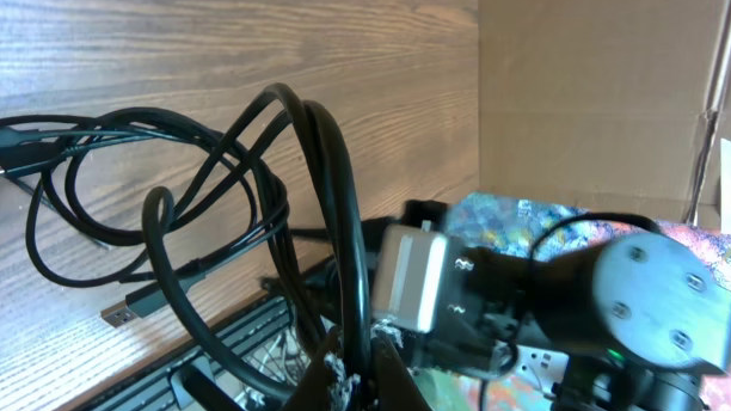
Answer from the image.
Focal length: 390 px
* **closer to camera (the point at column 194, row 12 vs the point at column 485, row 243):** the point at column 194, row 12
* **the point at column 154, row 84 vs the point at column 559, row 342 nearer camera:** the point at column 559, row 342
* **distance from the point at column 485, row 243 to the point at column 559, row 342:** 906 mm
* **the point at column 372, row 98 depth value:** 649 mm
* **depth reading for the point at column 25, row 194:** 329 mm
